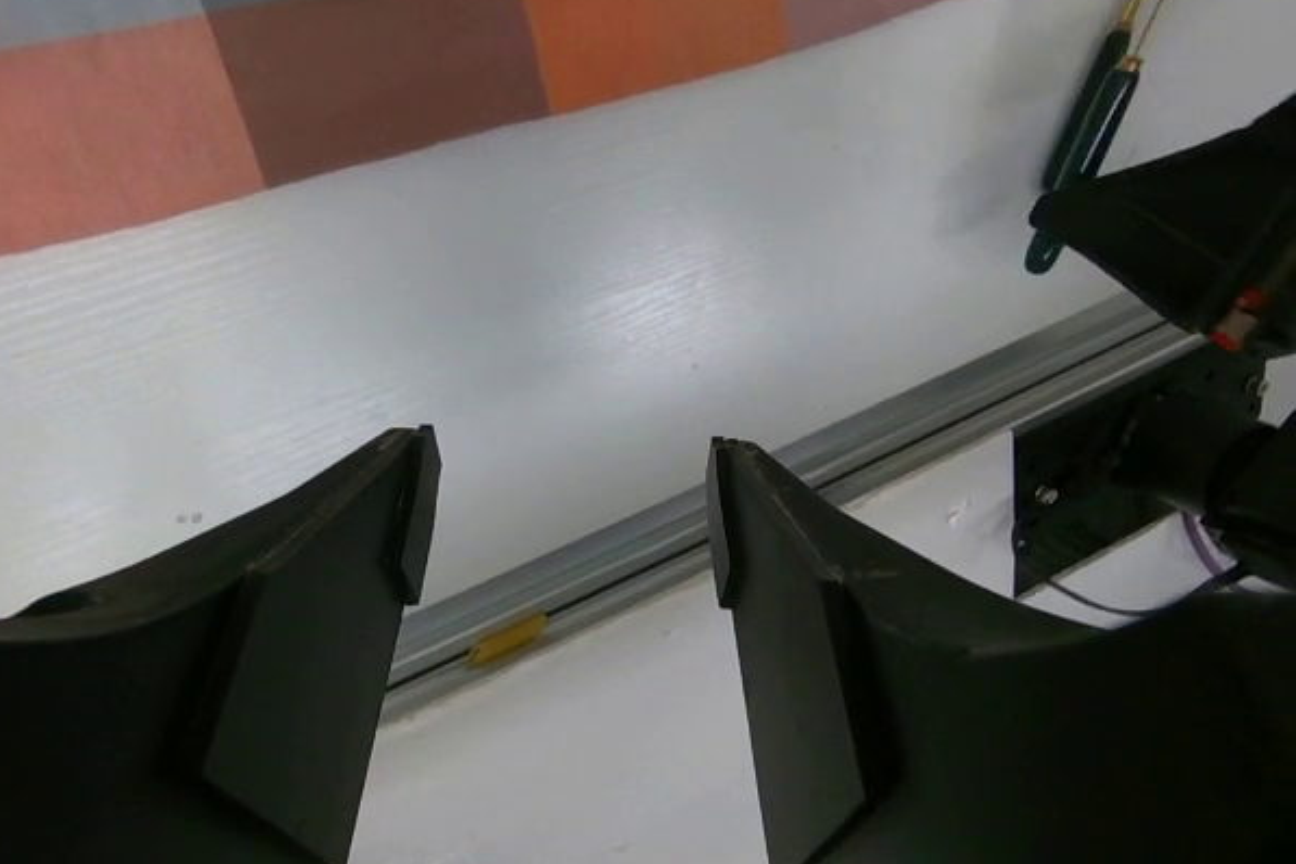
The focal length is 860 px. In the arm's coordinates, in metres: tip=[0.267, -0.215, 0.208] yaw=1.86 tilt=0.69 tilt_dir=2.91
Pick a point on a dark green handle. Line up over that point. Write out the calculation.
Dark green handle: at (1119, 83)
Spot straight below the gripper: (391, 258)
Error right in the picture ≈ 0.350 m
Error up in the picture ≈ 0.068 m
Picture right, in the arm's axes = (cos(yaw), sin(yaw)) = (cos(1.86), sin(1.86)) = (-0.285, 0.958)
Picture up, in the arm's axes = (-sin(yaw), cos(yaw)) = (-0.958, -0.285)
Move = error right × picture right + error up × picture up = 0.350 × (-0.285, 0.958) + 0.068 × (-0.958, -0.285) = (-0.165, 0.316) m
Target = tip + move = (0.267, -0.215) + (-0.165, 0.316) = (0.102, 0.101) m
Distance to move = √((-0.165)² + 0.316²) = 0.356 m
Lined up already (within 0.02 m)? 0.356 ≥ 0.02, so no
